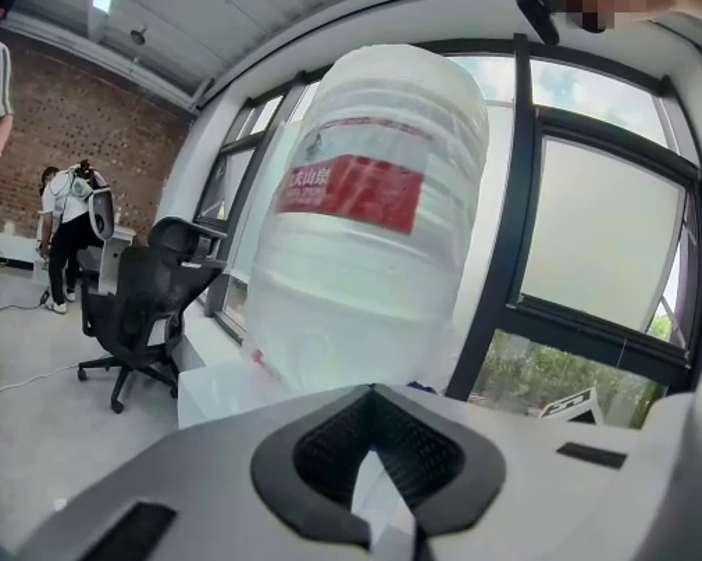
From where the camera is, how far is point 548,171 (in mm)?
544

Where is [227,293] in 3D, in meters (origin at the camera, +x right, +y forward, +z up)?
(-0.986, 1.569, -0.102)

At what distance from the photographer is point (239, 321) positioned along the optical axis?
1.506 meters

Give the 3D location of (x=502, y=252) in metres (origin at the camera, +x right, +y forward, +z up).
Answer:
(0.473, 0.559, 0.093)

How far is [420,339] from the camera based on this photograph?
0.599 feet

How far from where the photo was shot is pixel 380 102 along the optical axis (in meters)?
0.160

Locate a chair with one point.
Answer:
(150, 297)

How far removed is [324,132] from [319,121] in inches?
1.04

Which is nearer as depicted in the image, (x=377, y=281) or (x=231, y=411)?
(x=377, y=281)

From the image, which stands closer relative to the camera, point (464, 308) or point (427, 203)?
point (427, 203)

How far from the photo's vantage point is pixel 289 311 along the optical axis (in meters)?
0.181

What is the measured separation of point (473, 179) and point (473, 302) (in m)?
0.608

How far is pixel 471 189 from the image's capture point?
0.615 feet

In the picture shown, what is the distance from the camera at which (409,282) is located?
0.168 m

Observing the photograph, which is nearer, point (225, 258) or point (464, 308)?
point (464, 308)

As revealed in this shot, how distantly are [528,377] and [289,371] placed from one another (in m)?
0.844

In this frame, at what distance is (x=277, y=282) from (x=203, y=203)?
97.34 inches

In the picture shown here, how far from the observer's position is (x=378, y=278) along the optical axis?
164 mm
